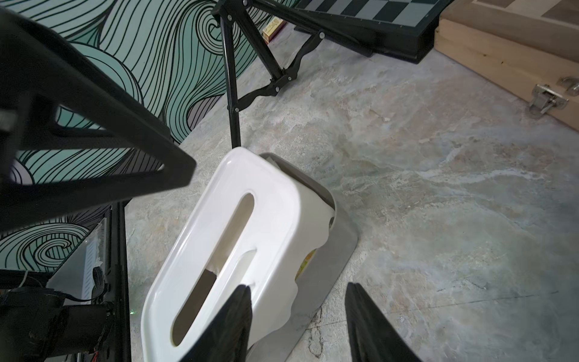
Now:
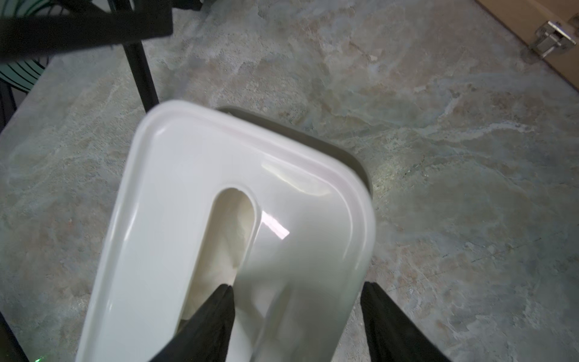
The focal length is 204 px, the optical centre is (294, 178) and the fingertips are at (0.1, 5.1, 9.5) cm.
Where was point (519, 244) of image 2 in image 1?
[529, 294]
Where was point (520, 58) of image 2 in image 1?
[525, 115]
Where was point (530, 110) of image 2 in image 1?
[538, 159]
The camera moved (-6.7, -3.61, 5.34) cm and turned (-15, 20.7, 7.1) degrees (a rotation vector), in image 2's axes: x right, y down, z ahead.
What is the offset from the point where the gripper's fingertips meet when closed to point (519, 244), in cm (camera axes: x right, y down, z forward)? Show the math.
Match in image 1: (529, 294)
Lens distortion: small
Without the rotation = (529, 294) rotated by (15, -20.7, -7.1) degrees = (400, 195)
Shift in x = 400 - 519 = -119 px
Pixels from centre = 400 - 294 = 106 px
Depth = (focal length * move right - pixels from centre * move ahead) / shift = (204 * (-6.7) - 106 * 5.34) / (-119) = (-1366.8 - 566.04) / (-119) = -1932.84 / (-119) = 16.2 cm
Right of the camera ≈ 18.0 cm
Down from the camera ≈ 5.0 cm
From the fingertips = (right, down, depth) - fingertips = (18.0, 5.0, 16.2) - (0.1, 5.1, 9.5) = (17.9, -0.1, 6.7) cm
Is that point where the fingertips would close? no
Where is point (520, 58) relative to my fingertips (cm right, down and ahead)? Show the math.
Match in image 1: (525, 115)
Lens distortion: small
Without the rotation = (525, 115) rotated by (15, -20.7, -7.1) degrees = (407, 56)
Shift in x = 407 - 520 = -113 px
Pixels from centre = 407 - 294 = 113 px
Depth = (focal length * move right - pixels from centre * move ahead) / shift = (204 * (-6.7) - 113 * 5.34) / (-113) = (-1366.8 - 603.42) / (-113) = -1970.22 / (-113) = 17.4 cm
Right of the camera ≈ 19.5 cm
Down from the camera ≈ -9.6 cm
From the fingertips = (right, down, depth) - fingertips = (19.5, -9.6, 17.4) - (0.1, 5.1, 9.5) = (19.4, -14.7, 7.9) cm
Is that point where the fingertips would close? no
